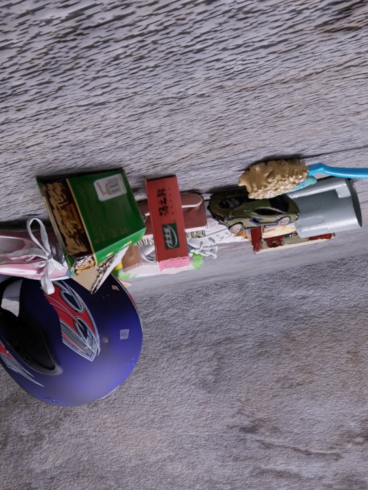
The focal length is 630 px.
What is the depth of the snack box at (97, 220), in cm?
76.4
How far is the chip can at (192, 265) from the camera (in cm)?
138.8
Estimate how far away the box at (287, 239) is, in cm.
135.2
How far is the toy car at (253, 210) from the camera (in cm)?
97.8
